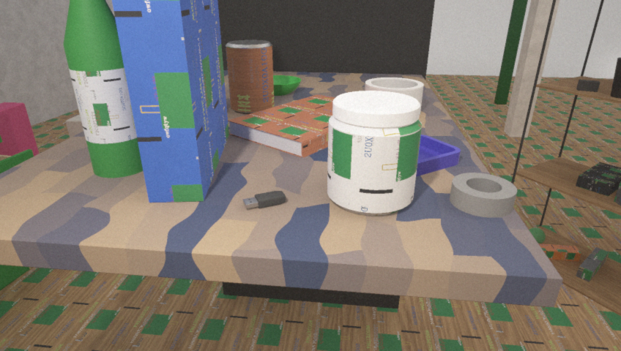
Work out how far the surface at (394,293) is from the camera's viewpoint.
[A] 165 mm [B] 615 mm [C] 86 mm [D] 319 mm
[D]
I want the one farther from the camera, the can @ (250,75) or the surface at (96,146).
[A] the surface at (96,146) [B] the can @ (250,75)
[B]
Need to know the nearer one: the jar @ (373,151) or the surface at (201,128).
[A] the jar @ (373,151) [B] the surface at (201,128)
[A]
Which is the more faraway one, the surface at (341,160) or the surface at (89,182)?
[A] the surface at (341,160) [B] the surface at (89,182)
[B]
